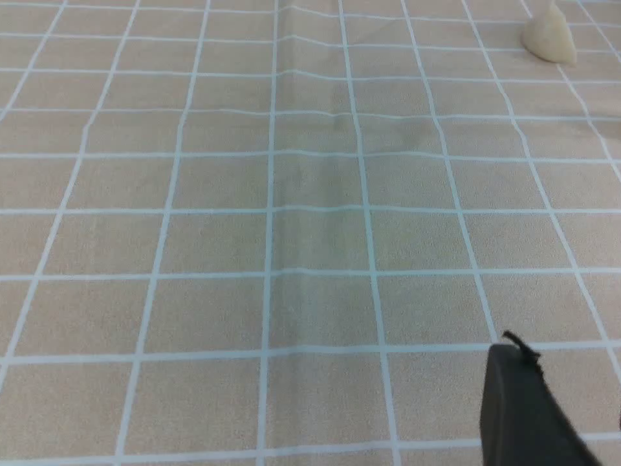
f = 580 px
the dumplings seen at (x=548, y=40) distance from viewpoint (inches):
16.1
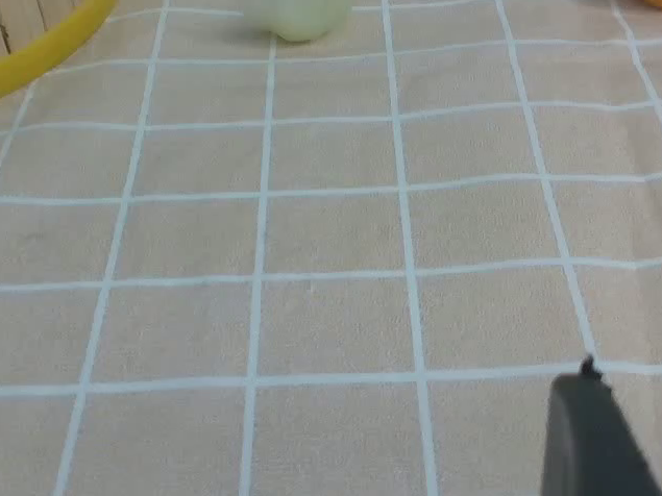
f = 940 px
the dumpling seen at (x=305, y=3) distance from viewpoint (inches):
16.0
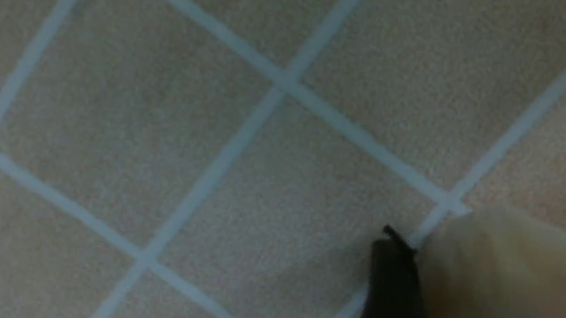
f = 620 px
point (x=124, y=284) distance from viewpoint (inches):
5.4
